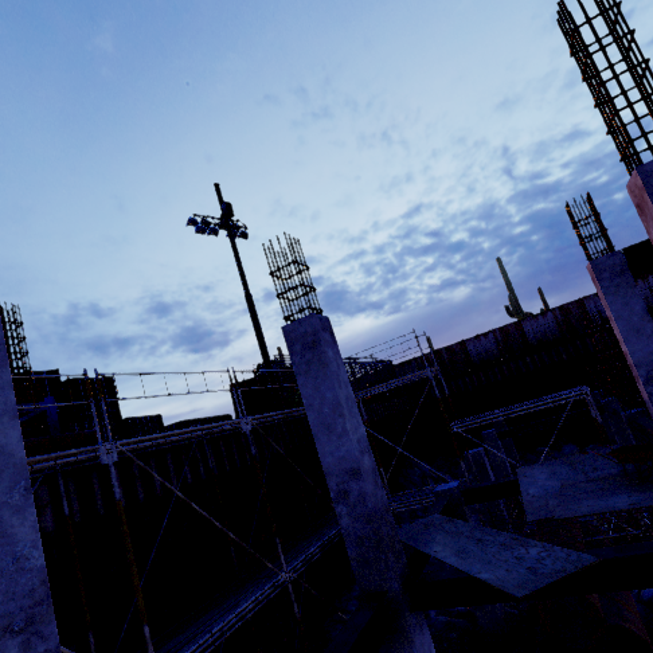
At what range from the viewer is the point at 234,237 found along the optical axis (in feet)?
69.8

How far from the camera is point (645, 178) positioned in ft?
16.3

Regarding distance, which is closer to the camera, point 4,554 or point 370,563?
point 4,554

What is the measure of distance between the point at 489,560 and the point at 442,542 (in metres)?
1.40

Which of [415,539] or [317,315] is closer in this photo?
[317,315]

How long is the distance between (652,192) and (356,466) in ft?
16.2

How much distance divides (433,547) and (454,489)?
365 centimetres

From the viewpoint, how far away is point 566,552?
5.25 metres

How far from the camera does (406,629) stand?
18.6 feet

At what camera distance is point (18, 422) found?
250 centimetres

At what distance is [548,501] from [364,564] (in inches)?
145

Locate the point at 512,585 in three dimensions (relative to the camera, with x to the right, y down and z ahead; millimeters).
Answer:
(2184, 3046, 4845)

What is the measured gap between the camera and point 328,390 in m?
6.48

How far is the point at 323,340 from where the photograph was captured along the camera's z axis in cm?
669

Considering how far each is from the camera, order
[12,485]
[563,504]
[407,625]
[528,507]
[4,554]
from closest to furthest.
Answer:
1. [4,554]
2. [12,485]
3. [407,625]
4. [563,504]
5. [528,507]

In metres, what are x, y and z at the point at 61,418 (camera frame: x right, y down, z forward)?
(-11.62, 4.11, 18.62)

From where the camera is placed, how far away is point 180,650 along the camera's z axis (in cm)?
760

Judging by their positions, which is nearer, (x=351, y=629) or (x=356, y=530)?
(x=351, y=629)

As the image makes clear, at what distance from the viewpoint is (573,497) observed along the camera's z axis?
704 centimetres

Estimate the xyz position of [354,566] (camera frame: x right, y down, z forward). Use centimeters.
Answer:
(41, 353, 607)

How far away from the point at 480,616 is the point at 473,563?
558 centimetres

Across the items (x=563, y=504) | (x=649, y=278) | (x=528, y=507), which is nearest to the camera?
(x=563, y=504)

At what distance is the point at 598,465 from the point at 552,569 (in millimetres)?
4804
